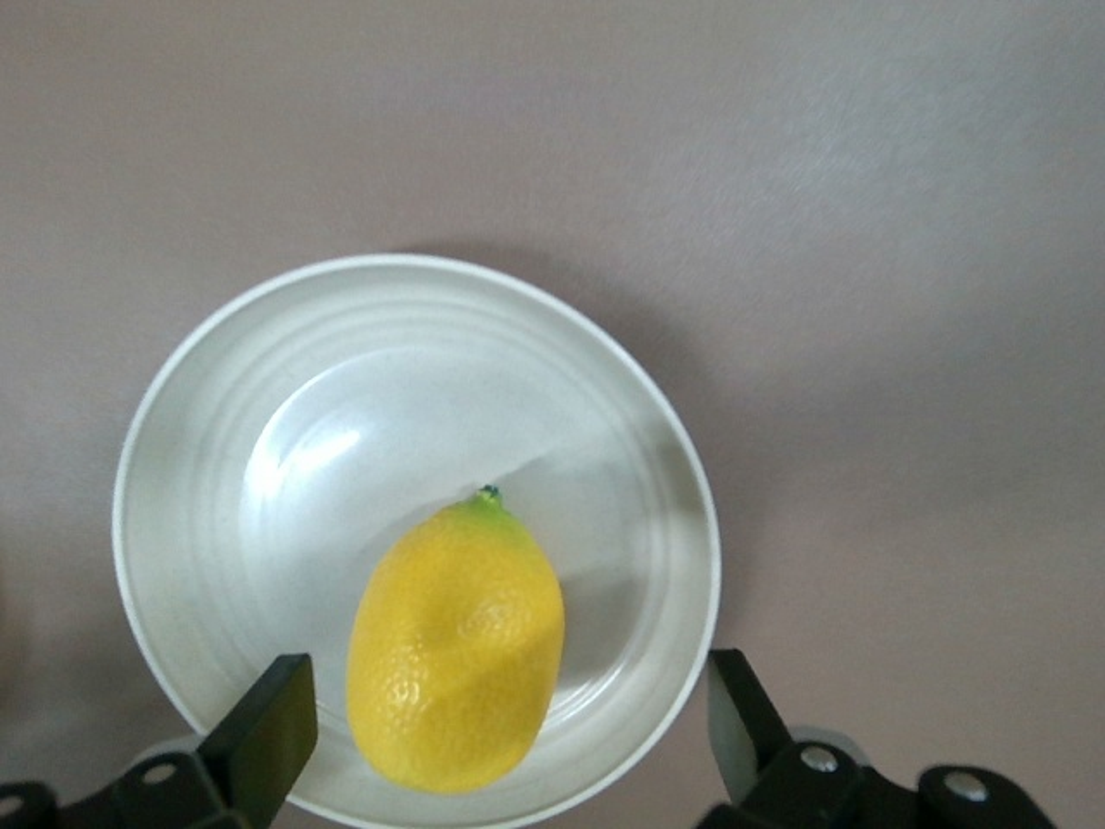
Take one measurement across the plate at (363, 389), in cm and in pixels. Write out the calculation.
True size ≈ 20.0 cm
Opposite edges: (114, 540), (717, 540)
Size in pixels = 717 - 114 = 603 px
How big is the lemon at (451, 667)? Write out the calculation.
True size ≈ 8.4 cm
Opposite edges: (434, 792), (477, 493)
Size in pixels = sqrt((477 - 434)^2 + (792 - 493)^2) = 302 px
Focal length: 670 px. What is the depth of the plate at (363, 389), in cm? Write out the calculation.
Distance from the camera = focal length * true size / size in pixels = 670 * 20.0 / 603 = 22.2 cm
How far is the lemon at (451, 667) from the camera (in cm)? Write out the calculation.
Distance from the camera = focal length * true size / size in pixels = 670 * 8.4 / 302 = 18.6 cm
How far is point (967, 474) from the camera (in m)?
0.22
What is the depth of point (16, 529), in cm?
25.6
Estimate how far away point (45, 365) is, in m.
0.24
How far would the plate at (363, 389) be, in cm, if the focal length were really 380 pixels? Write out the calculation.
Distance from the camera = focal length * true size / size in pixels = 380 * 20.0 / 603 = 12.6 cm
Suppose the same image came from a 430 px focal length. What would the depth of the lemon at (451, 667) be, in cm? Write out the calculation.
Distance from the camera = focal length * true size / size in pixels = 430 * 8.4 / 302 = 12.0 cm
